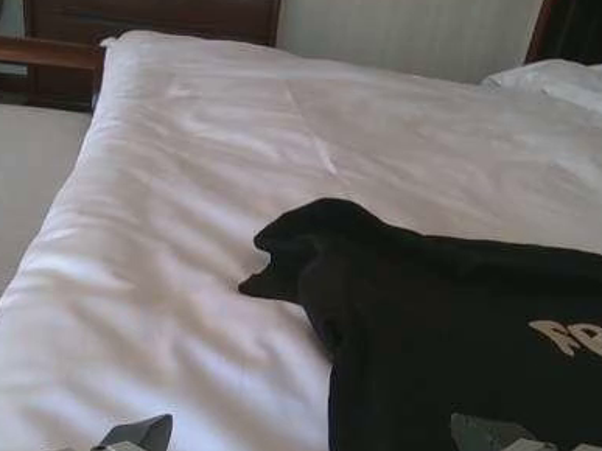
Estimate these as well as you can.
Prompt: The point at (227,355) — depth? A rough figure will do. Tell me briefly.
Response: Around 37 cm.

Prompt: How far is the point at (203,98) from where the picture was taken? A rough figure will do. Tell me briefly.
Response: Estimated at 102 cm.

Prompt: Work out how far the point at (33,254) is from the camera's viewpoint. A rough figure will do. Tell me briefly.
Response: Somewhere near 50 cm.

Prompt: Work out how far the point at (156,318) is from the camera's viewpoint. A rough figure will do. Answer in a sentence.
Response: That's 40 cm.

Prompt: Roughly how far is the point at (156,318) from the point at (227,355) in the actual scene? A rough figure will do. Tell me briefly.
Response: Looks like 6 cm.

